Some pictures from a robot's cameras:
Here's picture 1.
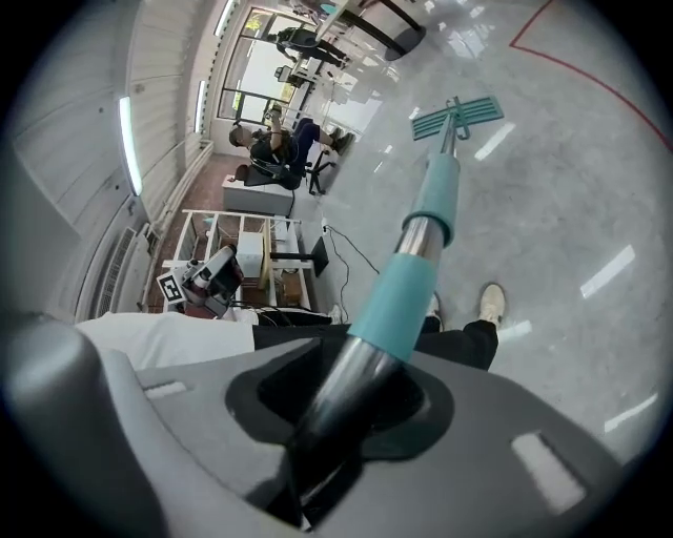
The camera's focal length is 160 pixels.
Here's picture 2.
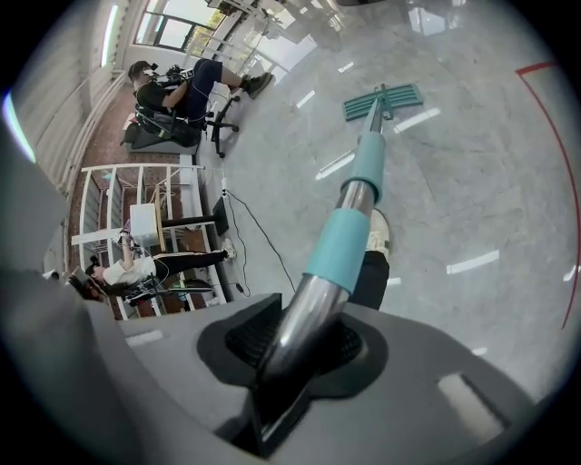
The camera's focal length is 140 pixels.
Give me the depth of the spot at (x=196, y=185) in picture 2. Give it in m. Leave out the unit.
1.77
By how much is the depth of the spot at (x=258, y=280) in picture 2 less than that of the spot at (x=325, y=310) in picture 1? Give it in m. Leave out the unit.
0.66
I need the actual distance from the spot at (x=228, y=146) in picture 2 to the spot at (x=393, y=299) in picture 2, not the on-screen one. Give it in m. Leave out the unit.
1.78
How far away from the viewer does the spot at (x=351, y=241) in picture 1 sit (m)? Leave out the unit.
1.39
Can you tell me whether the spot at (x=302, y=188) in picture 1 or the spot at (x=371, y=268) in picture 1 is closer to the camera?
spot at (x=371, y=268) in picture 1
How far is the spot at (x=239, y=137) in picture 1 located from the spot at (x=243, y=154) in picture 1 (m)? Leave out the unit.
4.32
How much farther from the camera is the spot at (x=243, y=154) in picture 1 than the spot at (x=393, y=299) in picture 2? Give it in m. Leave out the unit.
3.64
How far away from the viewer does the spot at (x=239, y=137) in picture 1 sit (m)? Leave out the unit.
1.20
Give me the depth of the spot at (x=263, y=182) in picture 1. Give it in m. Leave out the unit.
1.50
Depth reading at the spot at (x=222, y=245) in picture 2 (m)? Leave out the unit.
1.49
